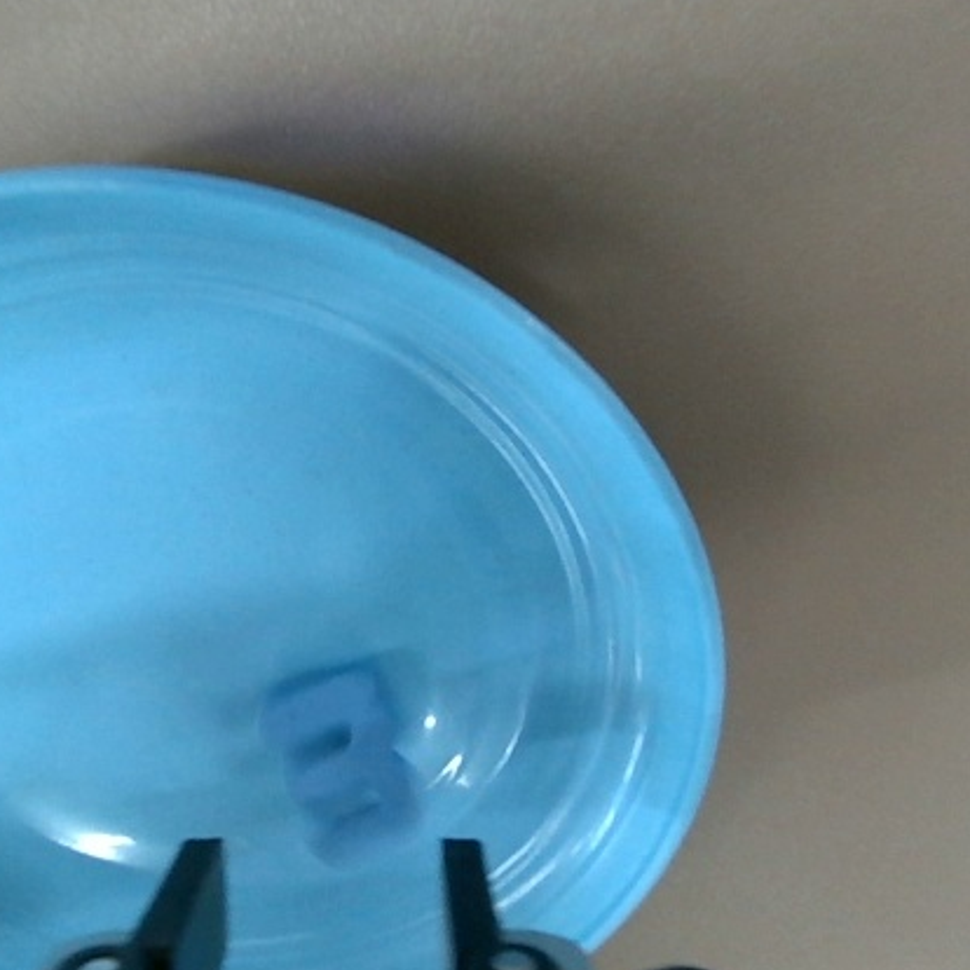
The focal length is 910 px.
Input: How far is the blue plate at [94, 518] from my fingertips?
Output: 79 mm in a straight line.
